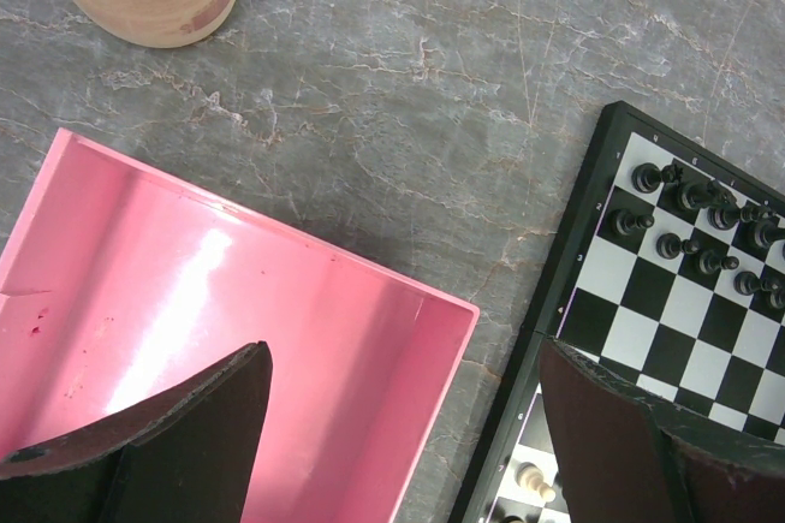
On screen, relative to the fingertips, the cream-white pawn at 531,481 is lower.
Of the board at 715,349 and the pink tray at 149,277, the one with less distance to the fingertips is the pink tray.
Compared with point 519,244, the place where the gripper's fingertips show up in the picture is lower.
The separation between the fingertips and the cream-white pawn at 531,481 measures 188 millimetres.
